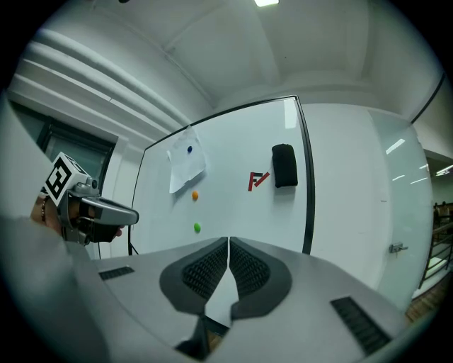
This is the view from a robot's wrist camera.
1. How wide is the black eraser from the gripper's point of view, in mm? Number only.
55
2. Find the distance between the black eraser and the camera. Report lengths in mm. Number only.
241
